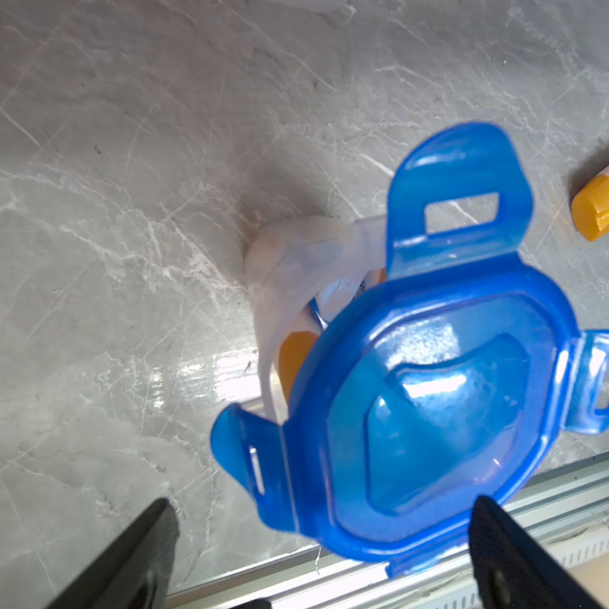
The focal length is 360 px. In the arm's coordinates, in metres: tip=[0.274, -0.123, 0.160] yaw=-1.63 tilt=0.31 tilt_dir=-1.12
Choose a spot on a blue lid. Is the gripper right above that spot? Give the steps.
Blue lid: at (424, 396)
Spot straight below the gripper: (325, 517)
Error right in the picture ≈ 0.023 m
Error up in the picture ≈ 0.032 m
Picture right, in the arm's axes = (cos(yaw), sin(yaw)) = (cos(-1.63), sin(-1.63)) = (-0.059, -0.998)
Picture up, in the arm's axes = (-sin(yaw), cos(yaw)) = (0.998, -0.059)
Move = error right * picture right + error up * picture up = 0.023 * (-0.059, -0.998) + 0.032 * (0.998, -0.059) = (0.031, -0.025) m
Goal = tip + move = (0.274, -0.123) + (0.031, -0.025) = (0.305, -0.148) m
Distance to move = sqrt(0.031^2 + (-0.025)^2) = 0.040 m
Lined up (within 0.02 m)? 0.040 >= 0.02, so no
